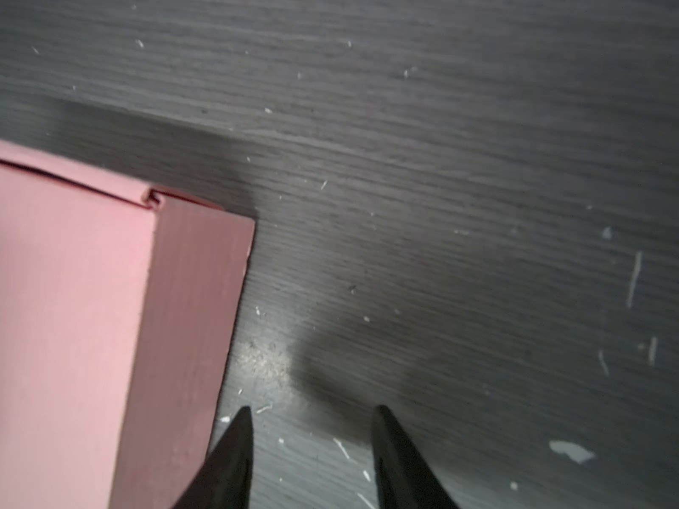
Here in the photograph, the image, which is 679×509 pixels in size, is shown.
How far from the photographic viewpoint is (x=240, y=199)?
0.382 ft

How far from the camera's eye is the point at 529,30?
0.329ft

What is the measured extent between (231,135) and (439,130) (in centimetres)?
8.1

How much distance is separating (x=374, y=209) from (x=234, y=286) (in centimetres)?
6.2

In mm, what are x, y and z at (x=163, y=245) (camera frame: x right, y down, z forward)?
(-51, -2, 78)

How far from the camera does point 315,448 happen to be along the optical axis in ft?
0.382

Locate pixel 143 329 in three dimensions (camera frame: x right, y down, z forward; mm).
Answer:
(-57, 21, 78)

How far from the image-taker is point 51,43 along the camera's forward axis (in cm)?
12.6

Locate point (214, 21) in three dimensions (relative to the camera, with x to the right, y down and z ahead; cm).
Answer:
(-5.2, -9.1, 11.5)

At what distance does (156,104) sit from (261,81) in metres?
0.050

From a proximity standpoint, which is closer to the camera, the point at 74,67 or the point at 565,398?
the point at 565,398

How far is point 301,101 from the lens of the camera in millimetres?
111

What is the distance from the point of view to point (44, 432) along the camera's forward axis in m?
0.084

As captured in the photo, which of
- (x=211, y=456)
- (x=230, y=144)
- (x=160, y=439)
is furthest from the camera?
(x=230, y=144)

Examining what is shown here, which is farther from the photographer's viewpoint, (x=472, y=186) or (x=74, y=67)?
(x=74, y=67)

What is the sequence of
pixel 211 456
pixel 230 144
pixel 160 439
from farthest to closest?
1. pixel 230 144
2. pixel 160 439
3. pixel 211 456

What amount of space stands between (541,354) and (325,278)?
7.9 centimetres

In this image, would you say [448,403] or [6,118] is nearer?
[448,403]

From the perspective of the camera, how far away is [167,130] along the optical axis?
0.120m

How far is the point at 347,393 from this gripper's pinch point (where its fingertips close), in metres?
0.024

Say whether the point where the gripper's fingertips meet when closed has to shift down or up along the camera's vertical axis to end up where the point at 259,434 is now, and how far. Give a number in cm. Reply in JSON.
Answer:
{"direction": "down", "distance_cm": 2.1}

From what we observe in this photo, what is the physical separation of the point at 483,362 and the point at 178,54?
169mm

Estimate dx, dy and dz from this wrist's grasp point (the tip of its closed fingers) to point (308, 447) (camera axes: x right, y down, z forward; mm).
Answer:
(-3, 24, 23)

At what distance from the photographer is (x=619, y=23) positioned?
0.319 feet

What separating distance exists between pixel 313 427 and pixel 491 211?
0.103 metres

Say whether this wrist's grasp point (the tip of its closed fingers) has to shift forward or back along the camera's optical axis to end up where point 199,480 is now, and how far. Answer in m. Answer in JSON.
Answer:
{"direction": "back", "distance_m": 0.032}

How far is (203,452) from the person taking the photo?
0.120 meters
